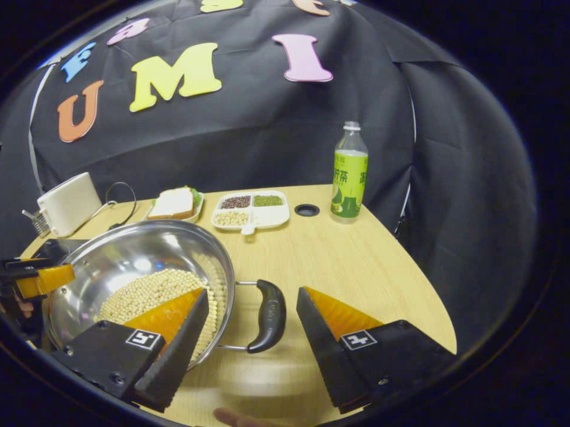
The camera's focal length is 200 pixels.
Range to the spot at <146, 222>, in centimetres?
23.1 cm
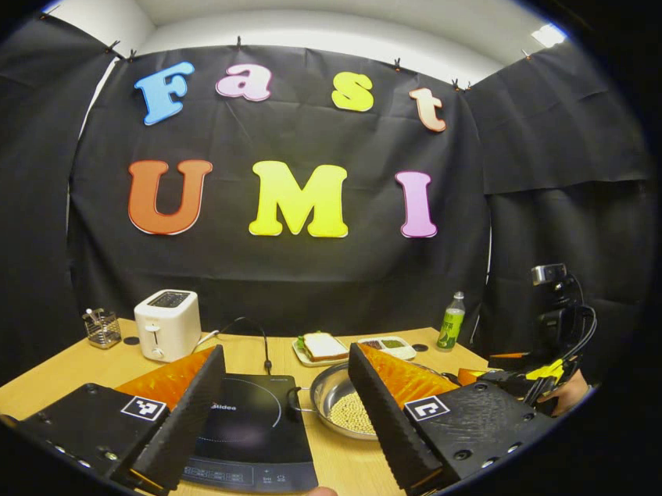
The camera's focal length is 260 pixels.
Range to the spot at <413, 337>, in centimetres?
72.8 cm
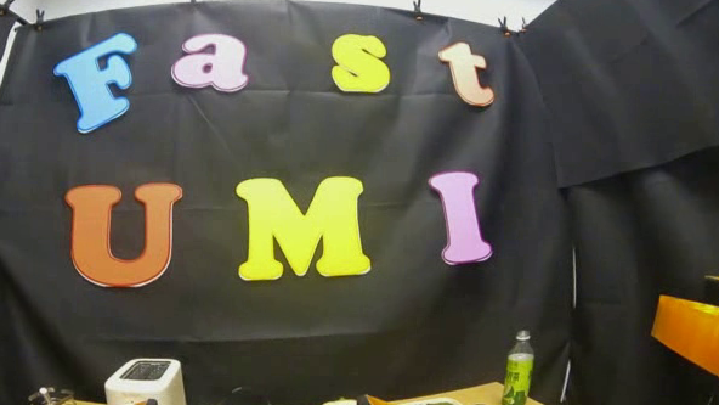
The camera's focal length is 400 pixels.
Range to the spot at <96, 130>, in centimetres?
85.1 cm
